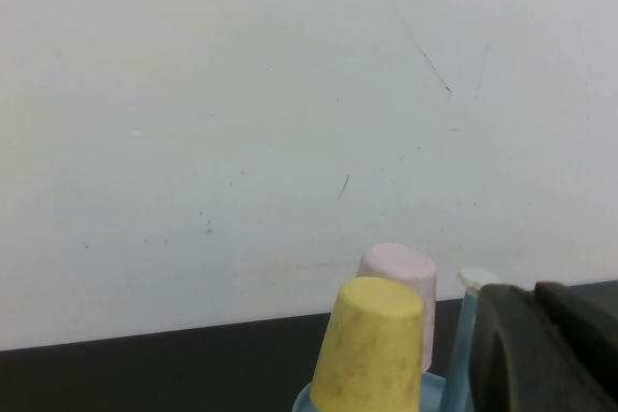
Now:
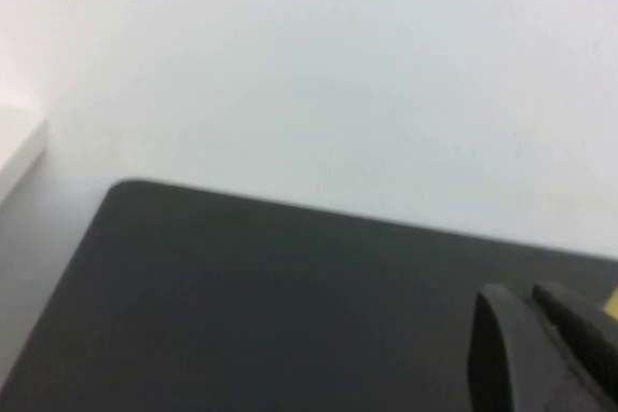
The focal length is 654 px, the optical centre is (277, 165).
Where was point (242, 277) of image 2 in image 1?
out of view
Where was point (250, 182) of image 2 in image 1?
out of view
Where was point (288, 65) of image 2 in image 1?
out of view
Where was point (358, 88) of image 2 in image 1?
[14, 195]
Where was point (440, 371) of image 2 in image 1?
out of view
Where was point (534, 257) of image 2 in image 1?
[251, 333]
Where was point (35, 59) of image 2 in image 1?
out of view
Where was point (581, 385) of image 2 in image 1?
on the gripper
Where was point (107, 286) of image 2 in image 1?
out of view
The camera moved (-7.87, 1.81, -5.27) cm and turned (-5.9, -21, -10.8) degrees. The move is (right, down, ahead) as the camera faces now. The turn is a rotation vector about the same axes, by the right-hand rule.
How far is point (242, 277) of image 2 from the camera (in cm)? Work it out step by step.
Match in image 1: out of view, so can't triangulate
Estimated depth ≈ 53.9 cm
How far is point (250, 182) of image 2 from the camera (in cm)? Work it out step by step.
Match in image 1: out of view, so can't triangulate
Estimated depth ≈ 65.4 cm
